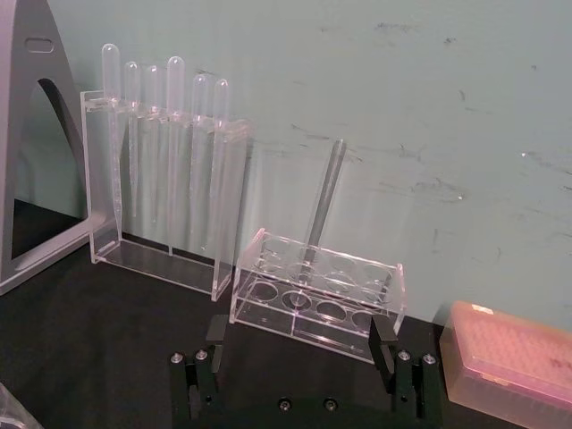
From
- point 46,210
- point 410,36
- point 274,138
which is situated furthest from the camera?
point 46,210

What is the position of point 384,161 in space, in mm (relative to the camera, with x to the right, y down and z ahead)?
(100, -53, 347)

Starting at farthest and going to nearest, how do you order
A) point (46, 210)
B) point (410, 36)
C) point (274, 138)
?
1. point (46, 210)
2. point (274, 138)
3. point (410, 36)

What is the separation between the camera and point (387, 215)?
0.368 meters

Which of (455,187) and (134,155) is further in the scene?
(134,155)

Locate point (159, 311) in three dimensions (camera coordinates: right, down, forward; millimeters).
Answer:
(-124, 96, 349)

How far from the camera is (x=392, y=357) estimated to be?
5.58 inches

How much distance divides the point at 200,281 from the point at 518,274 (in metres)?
0.335

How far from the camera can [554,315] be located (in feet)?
1.184

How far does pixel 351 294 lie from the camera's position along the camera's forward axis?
0.398 m

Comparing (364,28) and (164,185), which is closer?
(364,28)

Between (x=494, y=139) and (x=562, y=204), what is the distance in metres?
0.088

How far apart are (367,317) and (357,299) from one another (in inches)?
1.09

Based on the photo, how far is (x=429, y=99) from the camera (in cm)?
31.5

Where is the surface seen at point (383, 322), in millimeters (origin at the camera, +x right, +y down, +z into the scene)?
(45, 48, 158)

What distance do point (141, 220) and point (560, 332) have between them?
47.6cm

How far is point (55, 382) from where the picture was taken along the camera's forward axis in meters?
0.268

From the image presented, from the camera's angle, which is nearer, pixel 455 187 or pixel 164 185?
pixel 455 187

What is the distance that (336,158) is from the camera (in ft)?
1.178

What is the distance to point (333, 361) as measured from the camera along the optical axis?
327mm

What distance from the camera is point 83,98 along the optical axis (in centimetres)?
32.5

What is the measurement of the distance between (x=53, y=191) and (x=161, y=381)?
0.340 m

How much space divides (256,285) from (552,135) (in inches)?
12.31
